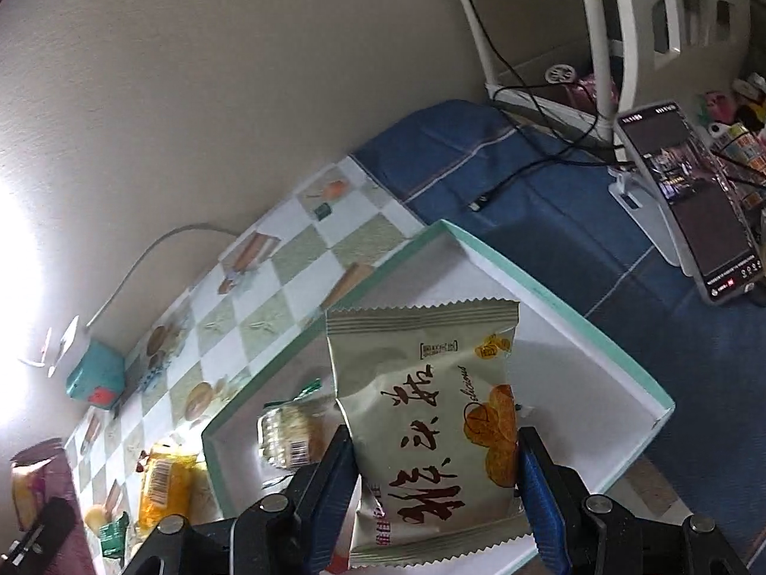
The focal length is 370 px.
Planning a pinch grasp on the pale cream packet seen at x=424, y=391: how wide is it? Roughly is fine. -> I'd say 5 centimetres.
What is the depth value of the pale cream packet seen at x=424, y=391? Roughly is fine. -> About 11 centimetres from the camera.
